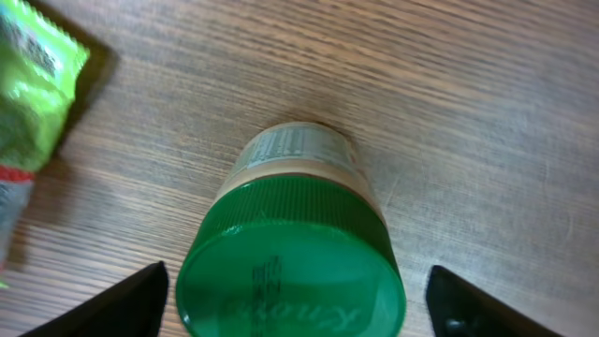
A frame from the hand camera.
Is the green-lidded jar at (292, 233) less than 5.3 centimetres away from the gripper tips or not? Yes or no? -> Yes
